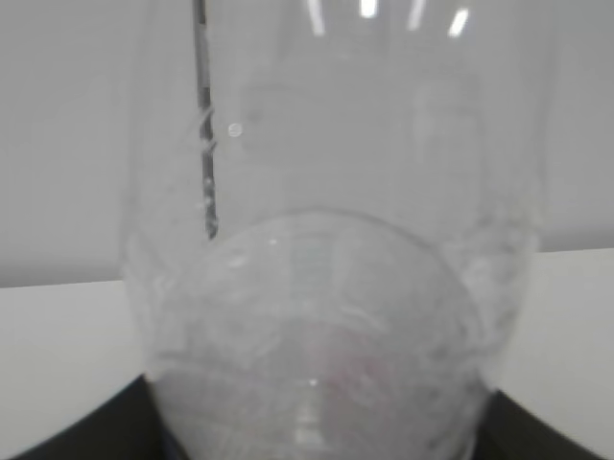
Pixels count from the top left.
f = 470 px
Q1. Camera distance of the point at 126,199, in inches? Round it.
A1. 13

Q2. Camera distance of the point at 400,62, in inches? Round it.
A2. 14

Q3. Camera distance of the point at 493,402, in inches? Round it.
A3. 3

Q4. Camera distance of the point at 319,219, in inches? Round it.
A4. 15

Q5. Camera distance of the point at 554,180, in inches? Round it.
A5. 16

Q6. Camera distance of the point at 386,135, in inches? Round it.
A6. 15

